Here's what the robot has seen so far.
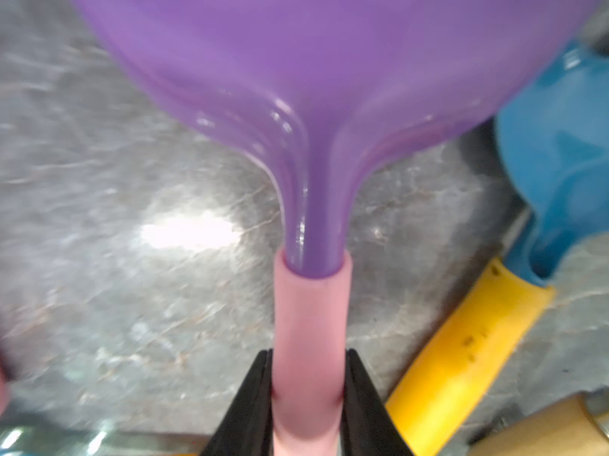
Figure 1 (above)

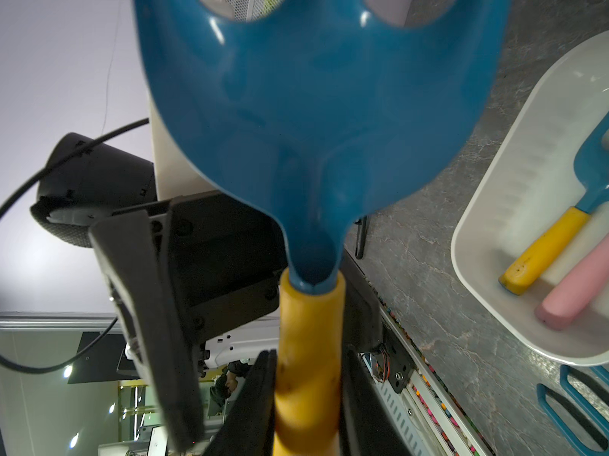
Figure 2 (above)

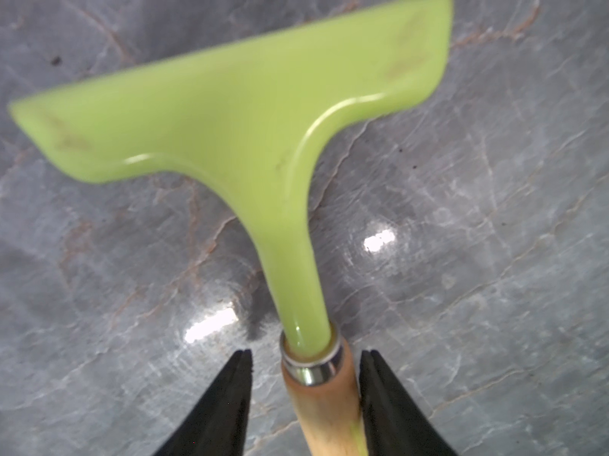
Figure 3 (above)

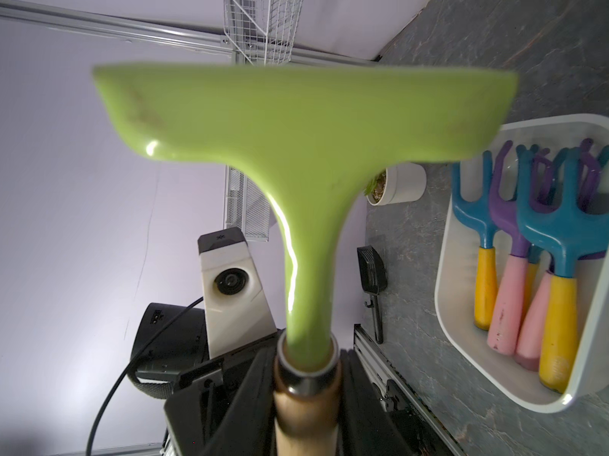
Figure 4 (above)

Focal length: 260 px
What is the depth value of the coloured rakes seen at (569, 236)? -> 9.0 in from the camera.
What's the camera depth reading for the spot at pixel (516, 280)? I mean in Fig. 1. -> The depth is 3.1 in.
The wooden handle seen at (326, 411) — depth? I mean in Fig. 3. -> Looks like 3.1 in.
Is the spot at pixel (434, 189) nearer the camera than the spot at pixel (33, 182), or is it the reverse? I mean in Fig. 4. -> The spot at pixel (434, 189) is closer to the camera.
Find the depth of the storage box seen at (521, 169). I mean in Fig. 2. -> The storage box seen at (521, 169) sits about 11.1 in away.
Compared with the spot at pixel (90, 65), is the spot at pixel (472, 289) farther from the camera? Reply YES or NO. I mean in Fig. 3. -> YES
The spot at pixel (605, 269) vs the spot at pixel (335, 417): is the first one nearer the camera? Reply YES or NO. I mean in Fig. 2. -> NO
